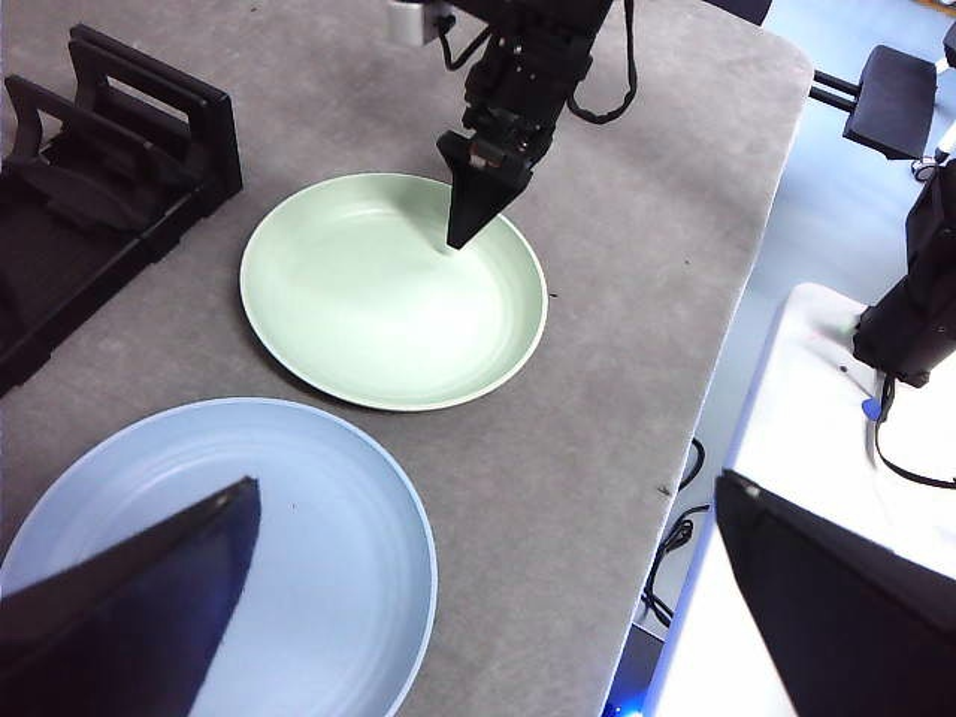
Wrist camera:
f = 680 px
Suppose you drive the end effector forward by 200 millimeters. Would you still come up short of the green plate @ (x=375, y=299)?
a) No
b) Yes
b)
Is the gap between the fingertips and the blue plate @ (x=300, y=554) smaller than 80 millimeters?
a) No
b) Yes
b)
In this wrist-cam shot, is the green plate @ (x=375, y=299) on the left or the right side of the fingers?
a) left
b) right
a)
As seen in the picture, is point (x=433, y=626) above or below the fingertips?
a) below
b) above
a)
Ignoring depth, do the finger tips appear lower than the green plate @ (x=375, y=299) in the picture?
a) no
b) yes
b)
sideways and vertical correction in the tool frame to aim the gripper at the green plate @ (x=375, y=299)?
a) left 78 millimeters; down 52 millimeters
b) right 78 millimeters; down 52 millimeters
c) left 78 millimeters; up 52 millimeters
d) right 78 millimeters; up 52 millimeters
a)
